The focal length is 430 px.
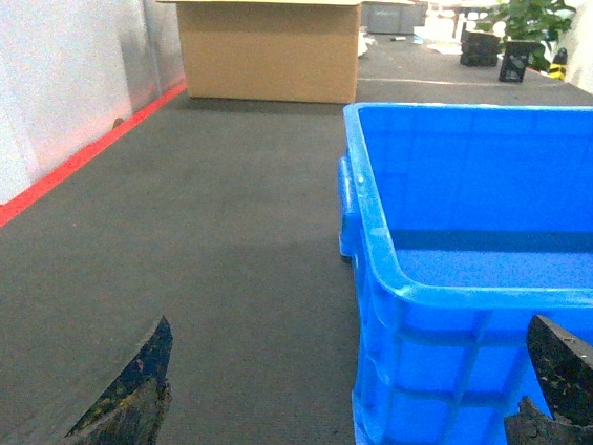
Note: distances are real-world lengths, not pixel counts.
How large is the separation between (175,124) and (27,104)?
1.028 feet

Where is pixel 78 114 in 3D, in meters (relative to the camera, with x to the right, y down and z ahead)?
(-0.435, -0.215, 0.869)

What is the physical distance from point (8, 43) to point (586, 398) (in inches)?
33.18

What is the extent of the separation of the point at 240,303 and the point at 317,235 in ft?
0.529

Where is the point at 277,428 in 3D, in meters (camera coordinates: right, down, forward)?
(-0.014, 0.156, 0.314)

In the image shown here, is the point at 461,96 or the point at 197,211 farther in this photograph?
the point at 461,96

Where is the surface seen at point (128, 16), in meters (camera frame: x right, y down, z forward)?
(-0.408, -0.503, 1.064)

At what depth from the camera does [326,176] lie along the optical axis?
73.8cm

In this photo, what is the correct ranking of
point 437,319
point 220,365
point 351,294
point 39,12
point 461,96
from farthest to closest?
point 461,96 → point 39,12 → point 351,294 → point 220,365 → point 437,319

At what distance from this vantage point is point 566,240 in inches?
20.30

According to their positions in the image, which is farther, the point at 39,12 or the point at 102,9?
the point at 102,9

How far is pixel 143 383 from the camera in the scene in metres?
0.084

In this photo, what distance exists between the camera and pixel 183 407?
0.330 m

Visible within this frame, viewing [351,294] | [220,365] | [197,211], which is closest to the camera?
[220,365]

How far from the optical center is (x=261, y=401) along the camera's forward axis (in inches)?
13.21

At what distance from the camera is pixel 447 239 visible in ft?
1.703

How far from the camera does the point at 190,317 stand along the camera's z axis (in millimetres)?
422

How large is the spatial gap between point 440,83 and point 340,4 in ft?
2.029

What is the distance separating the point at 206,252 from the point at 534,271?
1.269 ft

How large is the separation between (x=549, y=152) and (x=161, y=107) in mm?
923

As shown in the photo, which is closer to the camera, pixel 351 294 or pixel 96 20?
pixel 351 294

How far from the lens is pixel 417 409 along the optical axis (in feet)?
0.800

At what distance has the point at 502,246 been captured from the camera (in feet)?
1.665
